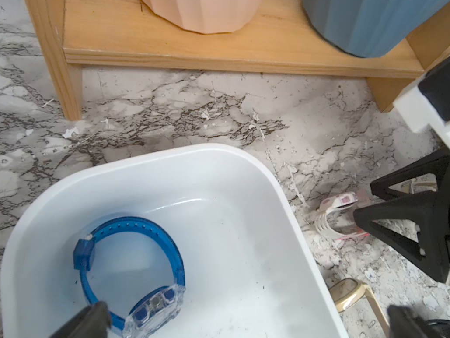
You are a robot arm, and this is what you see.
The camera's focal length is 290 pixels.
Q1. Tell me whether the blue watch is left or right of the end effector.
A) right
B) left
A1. B

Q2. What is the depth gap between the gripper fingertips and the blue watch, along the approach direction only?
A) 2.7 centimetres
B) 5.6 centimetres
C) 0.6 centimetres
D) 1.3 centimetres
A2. B

